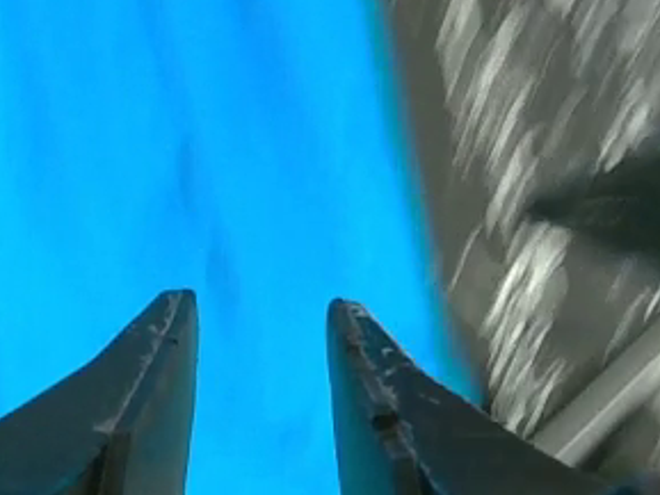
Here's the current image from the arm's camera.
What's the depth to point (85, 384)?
100 mm.
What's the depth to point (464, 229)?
435 mm.
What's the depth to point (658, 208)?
319 mm.
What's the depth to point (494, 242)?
452 mm.
